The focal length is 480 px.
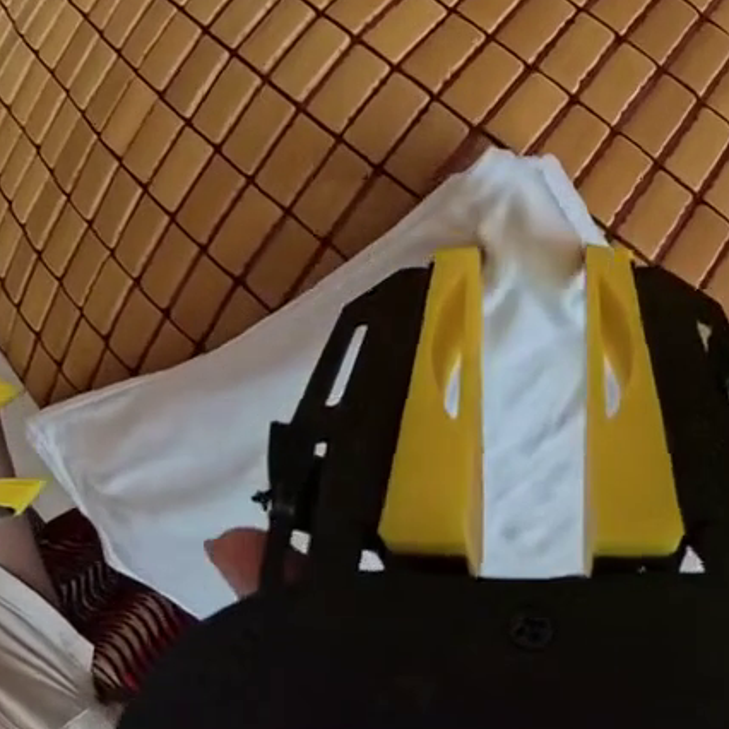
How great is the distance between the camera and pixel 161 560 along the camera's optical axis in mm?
231

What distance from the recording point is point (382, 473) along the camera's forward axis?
7.5 cm

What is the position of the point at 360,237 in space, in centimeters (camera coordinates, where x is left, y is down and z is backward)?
(0.3, -4.6, -17.7)

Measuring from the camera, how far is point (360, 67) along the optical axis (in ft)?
0.538

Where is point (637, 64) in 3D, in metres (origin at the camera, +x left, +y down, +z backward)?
(-0.097, -0.113, -0.135)

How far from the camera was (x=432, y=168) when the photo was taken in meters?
0.164

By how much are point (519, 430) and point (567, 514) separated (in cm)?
4.1

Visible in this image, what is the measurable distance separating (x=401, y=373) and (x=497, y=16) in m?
0.150

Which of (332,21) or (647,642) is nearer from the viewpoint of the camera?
(647,642)

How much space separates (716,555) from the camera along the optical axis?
0.167ft

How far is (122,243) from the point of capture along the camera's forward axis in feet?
0.682

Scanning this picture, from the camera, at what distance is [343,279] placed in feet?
0.569

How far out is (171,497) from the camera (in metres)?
0.220

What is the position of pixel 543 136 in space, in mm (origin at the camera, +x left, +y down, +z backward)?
(-62, -83, -152)

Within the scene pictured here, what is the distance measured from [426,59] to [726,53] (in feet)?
0.407

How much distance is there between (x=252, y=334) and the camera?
0.192m

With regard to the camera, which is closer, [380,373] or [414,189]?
[380,373]

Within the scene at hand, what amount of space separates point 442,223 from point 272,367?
84mm

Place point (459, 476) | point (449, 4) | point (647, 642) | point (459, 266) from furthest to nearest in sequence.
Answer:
point (449, 4), point (459, 266), point (459, 476), point (647, 642)

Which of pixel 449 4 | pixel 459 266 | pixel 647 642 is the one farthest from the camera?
pixel 449 4

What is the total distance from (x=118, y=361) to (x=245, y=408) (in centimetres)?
7.3

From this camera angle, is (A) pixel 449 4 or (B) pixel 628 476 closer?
(B) pixel 628 476

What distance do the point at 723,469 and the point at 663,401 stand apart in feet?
0.050
